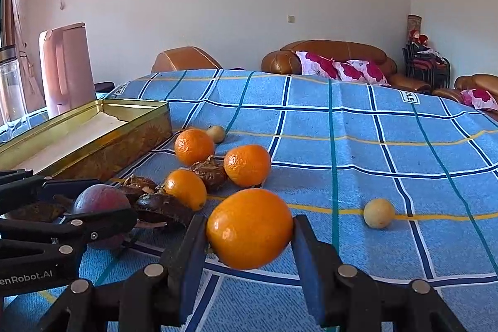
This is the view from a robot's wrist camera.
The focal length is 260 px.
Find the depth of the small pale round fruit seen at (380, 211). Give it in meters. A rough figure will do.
0.18 m from the camera.
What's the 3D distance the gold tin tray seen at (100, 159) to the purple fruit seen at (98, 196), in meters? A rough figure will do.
Roughly 0.13 m.
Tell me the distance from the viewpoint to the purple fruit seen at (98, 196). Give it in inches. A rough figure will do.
Approximately 6 in.
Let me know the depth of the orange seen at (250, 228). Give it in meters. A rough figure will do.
I'd say 0.10 m.
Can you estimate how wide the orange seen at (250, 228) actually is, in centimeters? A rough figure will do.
That'd be about 4 cm.
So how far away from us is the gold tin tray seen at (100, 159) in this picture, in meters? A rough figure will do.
It's about 0.26 m away.
